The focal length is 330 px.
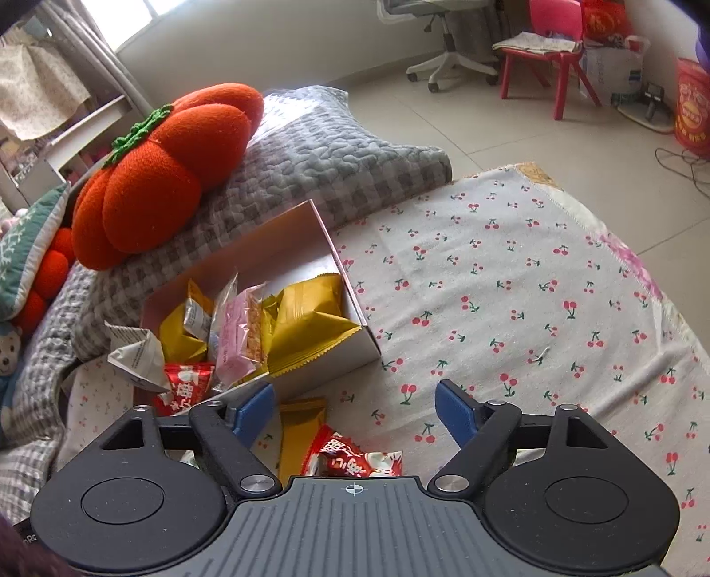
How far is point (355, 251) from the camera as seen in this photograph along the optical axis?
1.152ft

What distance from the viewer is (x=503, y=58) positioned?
134.1 centimetres

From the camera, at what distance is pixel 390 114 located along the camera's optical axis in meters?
1.36

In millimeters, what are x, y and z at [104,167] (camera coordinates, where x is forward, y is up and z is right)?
(361, 212, -380)

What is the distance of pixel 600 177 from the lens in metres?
0.72

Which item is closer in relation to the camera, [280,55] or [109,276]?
[109,276]

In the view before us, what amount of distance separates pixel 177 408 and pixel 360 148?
35.3 cm

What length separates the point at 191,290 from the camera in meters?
0.33

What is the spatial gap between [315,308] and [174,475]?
0.19 metres

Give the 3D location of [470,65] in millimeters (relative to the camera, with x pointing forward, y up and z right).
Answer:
(1273, 1222, 578)

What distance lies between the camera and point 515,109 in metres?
1.06

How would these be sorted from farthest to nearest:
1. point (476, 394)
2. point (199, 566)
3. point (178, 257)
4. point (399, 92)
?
point (399, 92) > point (178, 257) > point (476, 394) > point (199, 566)

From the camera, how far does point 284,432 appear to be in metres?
0.24

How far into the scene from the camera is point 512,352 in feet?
0.76

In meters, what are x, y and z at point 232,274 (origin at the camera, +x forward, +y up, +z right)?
(0.385, 0.040, -0.151)

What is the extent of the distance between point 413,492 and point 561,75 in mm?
1381

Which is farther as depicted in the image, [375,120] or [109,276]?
[375,120]

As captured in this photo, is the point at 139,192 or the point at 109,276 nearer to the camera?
the point at 139,192

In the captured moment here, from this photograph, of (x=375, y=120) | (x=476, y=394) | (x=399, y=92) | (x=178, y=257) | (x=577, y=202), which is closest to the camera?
(x=476, y=394)

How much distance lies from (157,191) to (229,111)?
13.8 cm

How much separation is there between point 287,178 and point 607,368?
383 mm

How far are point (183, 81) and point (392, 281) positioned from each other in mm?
2043

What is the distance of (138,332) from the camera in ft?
0.93
